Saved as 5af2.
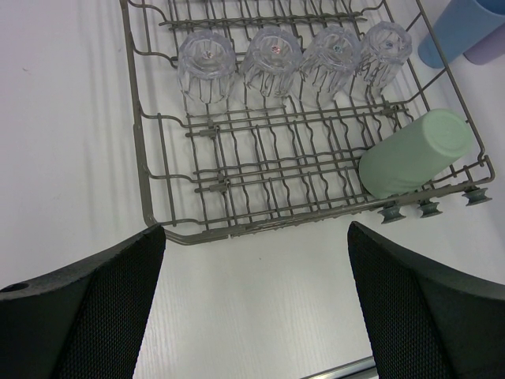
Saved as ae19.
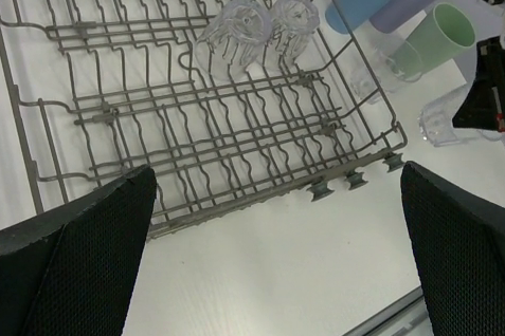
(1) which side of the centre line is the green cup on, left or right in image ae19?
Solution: Right
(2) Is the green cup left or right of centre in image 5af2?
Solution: Right
